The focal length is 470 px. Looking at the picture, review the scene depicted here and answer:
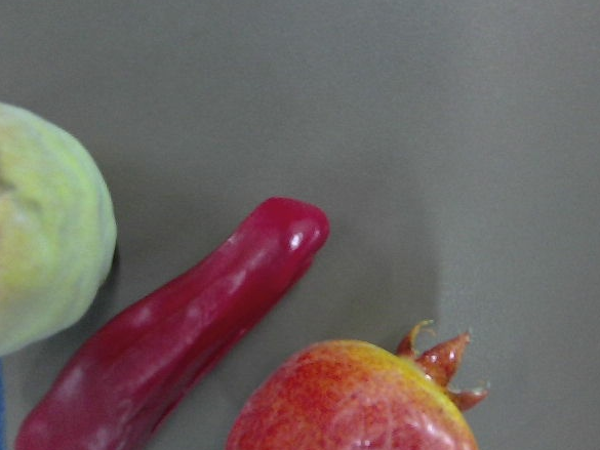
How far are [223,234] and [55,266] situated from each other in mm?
64

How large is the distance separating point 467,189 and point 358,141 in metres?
0.04

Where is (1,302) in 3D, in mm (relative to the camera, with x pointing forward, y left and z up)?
(114, 71, -19)

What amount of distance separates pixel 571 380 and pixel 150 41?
0.674 feet

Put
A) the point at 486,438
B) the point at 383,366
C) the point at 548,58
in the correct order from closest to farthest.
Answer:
the point at 383,366
the point at 548,58
the point at 486,438

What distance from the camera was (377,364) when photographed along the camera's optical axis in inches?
5.67

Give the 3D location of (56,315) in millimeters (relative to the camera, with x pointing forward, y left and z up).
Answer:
(131, 66, -25)

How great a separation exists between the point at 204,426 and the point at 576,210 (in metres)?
0.17

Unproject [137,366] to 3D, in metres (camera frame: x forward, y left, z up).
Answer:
(0.145, 0.049, -0.043)

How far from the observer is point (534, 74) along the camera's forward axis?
169 millimetres

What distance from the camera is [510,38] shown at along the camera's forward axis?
0.548ft

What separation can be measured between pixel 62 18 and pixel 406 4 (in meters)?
0.12

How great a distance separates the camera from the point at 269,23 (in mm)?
165

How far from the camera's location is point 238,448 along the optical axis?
142mm

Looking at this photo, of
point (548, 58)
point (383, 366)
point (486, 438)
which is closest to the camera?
point (383, 366)

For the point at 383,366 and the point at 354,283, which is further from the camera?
the point at 354,283

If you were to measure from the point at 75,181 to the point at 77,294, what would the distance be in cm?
3.2

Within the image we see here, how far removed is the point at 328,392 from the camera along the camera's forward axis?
0.14 m

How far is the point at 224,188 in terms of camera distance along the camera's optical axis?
17.4 cm

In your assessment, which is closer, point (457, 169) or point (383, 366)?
point (383, 366)

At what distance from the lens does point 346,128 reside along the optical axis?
0.17m

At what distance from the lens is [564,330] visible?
18.3cm

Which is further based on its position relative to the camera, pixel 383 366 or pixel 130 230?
pixel 130 230
